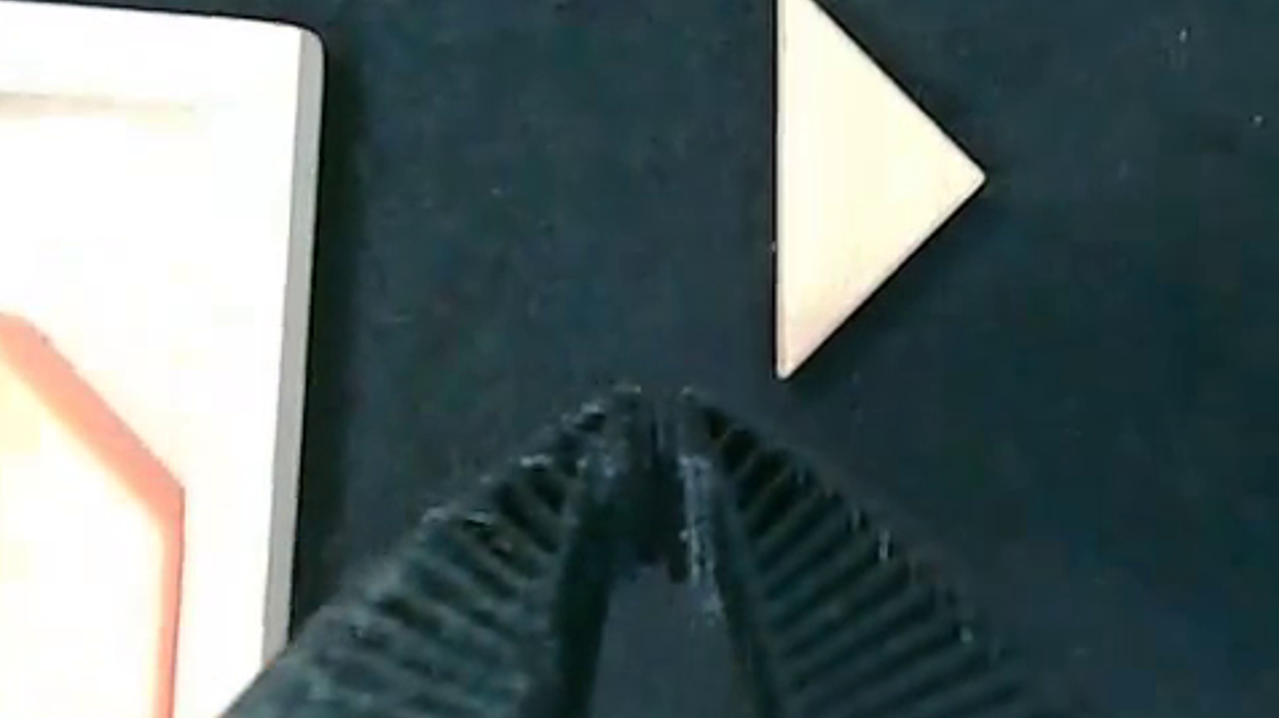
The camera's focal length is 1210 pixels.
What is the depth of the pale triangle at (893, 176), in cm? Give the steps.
True size ≈ 2.6 cm
Edge pixels: (776, 176), (985, 176)
Size in the image = 985 - 776 = 209 px
Distance = focal length · true size / size in the image = 1210 · 2.6 / 209 = 15.1 cm
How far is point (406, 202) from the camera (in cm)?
15.7
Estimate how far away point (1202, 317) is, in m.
0.160
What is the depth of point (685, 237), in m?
0.158
